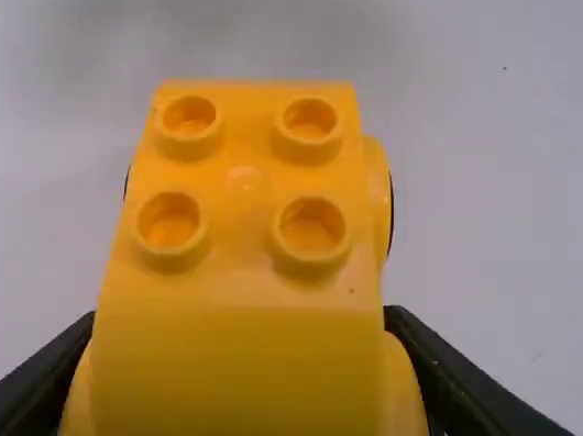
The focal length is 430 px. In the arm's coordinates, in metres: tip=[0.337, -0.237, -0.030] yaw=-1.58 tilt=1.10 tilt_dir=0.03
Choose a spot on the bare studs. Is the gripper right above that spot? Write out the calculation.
Bare studs: at (311, 230)
Where the gripper would land: (244, 332)
Offset right in the picture ≈ 0.014 m
Offset up in the picture ≈ 0.005 m
Picture right, in the arm's axes = (cos(yaw), sin(yaw)) = (cos(-1.58), sin(-1.58)) = (-0.009, -1.000)
Picture up, in the arm's axes = (-sin(yaw), cos(yaw)) = (1.000, -0.009)
Move = offset right × picture right + offset up × picture up = 0.014 × (-0.009, -1.000) + 0.005 × (1.000, -0.009) = (0.005, -0.014) m
New position = tip + move = (0.337, -0.237) + (0.005, -0.014) = (0.342, -0.251) m
Length of the move = √(0.005² + (-0.014)²) = 0.015 m
Lined up (within 0.02 m)? 0.015 < 0.02, so yes
